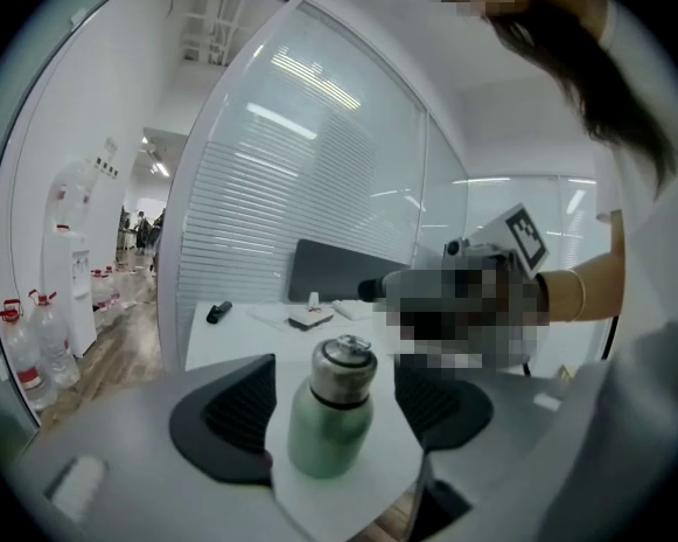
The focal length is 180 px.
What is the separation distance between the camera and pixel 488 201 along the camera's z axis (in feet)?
5.56

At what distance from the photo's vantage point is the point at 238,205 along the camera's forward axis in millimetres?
500

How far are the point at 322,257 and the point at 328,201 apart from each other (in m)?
0.24

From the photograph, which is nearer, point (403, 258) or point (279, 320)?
point (279, 320)

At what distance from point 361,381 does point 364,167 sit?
90.8 centimetres

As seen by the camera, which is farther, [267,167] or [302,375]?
[267,167]

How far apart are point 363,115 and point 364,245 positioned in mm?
701

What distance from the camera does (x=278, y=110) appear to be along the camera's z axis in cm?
49.7

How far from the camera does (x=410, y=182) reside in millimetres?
1041

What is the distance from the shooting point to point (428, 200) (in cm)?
122.0

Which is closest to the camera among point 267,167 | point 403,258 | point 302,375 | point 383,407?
point 383,407

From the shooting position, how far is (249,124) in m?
0.45

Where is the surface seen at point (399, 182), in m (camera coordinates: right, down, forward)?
(0.370, -0.535, 0.972)

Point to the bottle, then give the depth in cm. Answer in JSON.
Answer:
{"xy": [330, 431], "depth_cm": 11.7}

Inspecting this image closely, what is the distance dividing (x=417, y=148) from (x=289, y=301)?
1311 millimetres

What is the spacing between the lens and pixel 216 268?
1.608 feet

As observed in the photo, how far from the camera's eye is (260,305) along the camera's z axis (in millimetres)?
558

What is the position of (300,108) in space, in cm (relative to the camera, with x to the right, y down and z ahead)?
(-15.1, -65.4, 54.2)
